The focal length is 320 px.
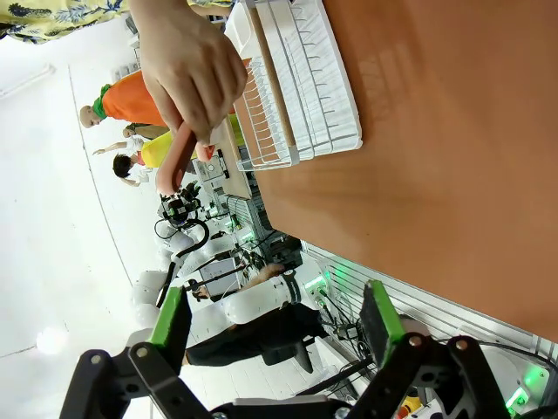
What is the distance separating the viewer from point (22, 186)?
4.15 m

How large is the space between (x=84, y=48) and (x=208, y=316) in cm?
542.1

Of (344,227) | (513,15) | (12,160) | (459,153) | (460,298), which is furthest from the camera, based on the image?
(12,160)

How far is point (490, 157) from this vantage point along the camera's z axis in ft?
1.02

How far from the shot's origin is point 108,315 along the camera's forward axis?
4.93 m

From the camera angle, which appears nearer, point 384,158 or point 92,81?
point 384,158

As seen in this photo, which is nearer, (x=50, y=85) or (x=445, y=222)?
(x=445, y=222)

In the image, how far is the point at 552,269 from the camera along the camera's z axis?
0.26m

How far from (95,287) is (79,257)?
60.0 cm

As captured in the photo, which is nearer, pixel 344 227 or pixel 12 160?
pixel 344 227

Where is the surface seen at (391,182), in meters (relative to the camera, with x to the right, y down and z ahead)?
(0.189, -0.057, 0.512)

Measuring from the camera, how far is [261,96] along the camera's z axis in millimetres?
944

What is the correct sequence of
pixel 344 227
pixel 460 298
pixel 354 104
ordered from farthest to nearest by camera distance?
pixel 344 227
pixel 354 104
pixel 460 298

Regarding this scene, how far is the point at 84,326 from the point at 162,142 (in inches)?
153.37

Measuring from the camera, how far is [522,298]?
30.8 centimetres

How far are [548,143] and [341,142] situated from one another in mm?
392

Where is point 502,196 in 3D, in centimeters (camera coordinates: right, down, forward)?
(26.1, -2.2, 30.8)

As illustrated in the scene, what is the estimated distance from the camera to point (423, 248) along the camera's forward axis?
0.48m

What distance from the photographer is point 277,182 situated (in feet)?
3.58

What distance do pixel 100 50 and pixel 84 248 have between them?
3.42 metres

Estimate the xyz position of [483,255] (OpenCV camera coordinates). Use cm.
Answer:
(27.0, 5.2, 36.1)

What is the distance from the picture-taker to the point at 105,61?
441.9 cm

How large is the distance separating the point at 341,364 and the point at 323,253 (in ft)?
1.54
